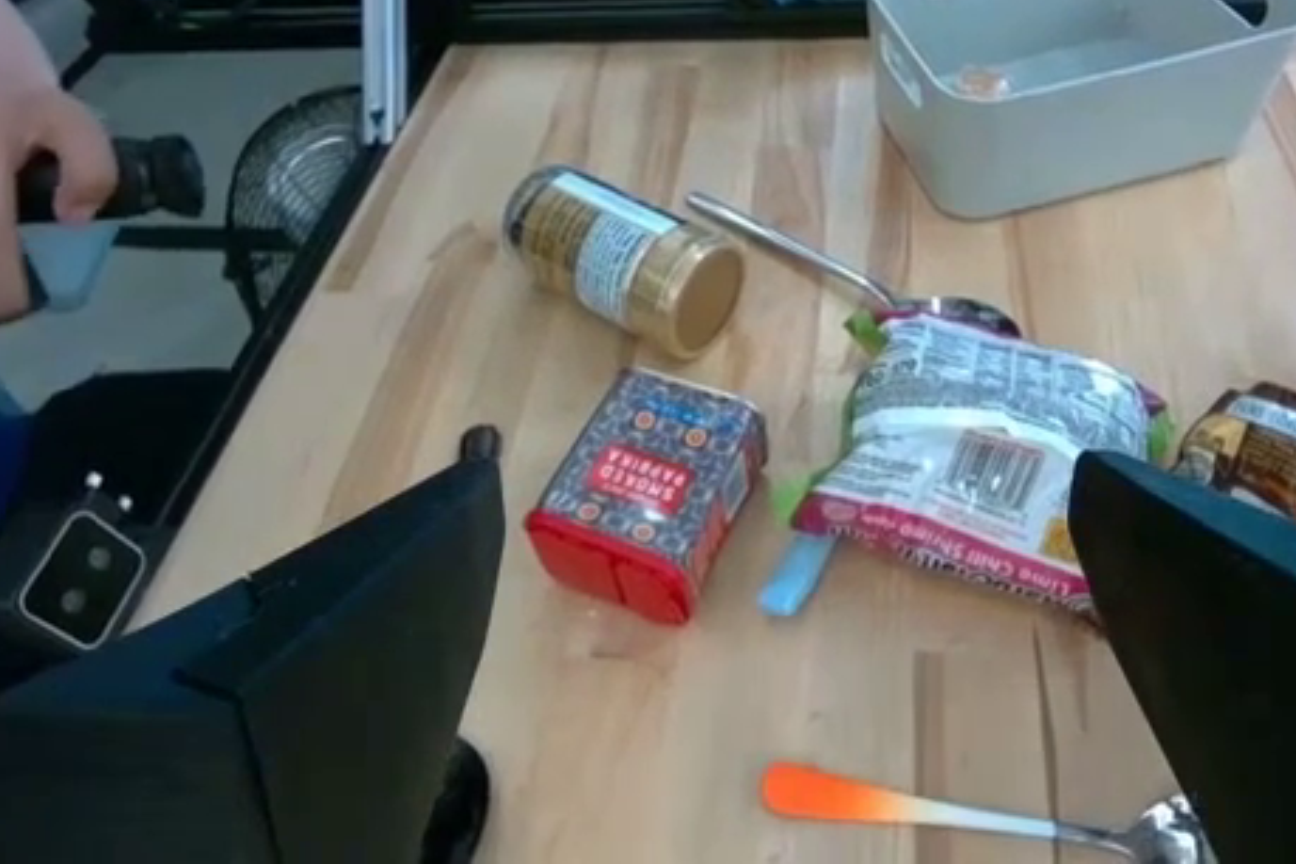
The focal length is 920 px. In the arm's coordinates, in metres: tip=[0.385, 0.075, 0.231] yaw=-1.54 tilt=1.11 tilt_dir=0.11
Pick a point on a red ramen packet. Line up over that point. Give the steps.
Red ramen packet: pixel (984, 408)
Going straight down, the gripper lands: below the picture
Error right in the picture ~ 0.058 m
Error up in the picture ~ 0.149 m
Picture right, in the arm's axes = (cos(yaw), sin(yaw)) = (cos(-1.54), sin(-1.54)) = (0.031, -1.000)
Picture up, in the arm's axes = (-sin(yaw), cos(yaw)) = (1.000, 0.031)
Move = error right * picture right + error up * picture up = 0.058 * (0.031, -1.000) + 0.149 * (1.000, 0.031) = (0.151, -0.053) m
New position = tip + move = (0.385, 0.075) + (0.151, -0.053) = (0.536, 0.022) m
Distance to move = sqrt(0.151**2 + (-0.053)**2) = 0.160 m
Lined up to begin with (within 0.02 m)? 0.160 >= 0.02, so no
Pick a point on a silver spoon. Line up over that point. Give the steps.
Silver spoon: pixel (814, 794)
Going straight down, the gripper lands: below the picture
Error right in the picture ~ -0.015 m
Error up in the picture ~ 0.037 m
Picture right, in the arm's axes = (cos(yaw), sin(yaw)) = (cos(-1.54), sin(-1.54)) = (0.031, -1.000)
Picture up, in the arm's axes = (-sin(yaw), cos(yaw)) = (1.000, 0.031)
Move = error right * picture right + error up * picture up = -0.015 * (0.031, -1.000) + 0.037 * (1.000, 0.031) = (0.037, 0.016) m
New position = tip + move = (0.385, 0.075) + (0.037, 0.016) = (0.422, 0.091) m
Distance to move = sqrt(0.037**2 + 0.016**2) = 0.040 m
Lined up to begin with (within 0.02 m)? 0.040 >= 0.02, so no
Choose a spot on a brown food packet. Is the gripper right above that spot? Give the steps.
Brown food packet: pixel (1266, 453)
Going straight down, the gripper lands: below the picture
Error right in the picture ~ 0.165 m
Error up in the picture ~ 0.146 m
Picture right, in the arm's axes = (cos(yaw), sin(yaw)) = (cos(-1.54), sin(-1.54)) = (0.031, -1.000)
Picture up, in the arm's axes = (-sin(yaw), cos(yaw)) = (1.000, 0.031)
Move = error right * picture right + error up * picture up = 0.165 * (0.031, -1.000) + 0.146 * (1.000, 0.031) = (0.151, -0.160) m
New position = tip + move = (0.385, 0.075) + (0.151, -0.160) = (0.536, -0.085) m
Distance to move = sqrt(0.151**2 + (-0.160)**2) = 0.220 m
Lined up (within 0.02 m)? 0.220 >= 0.02, so no
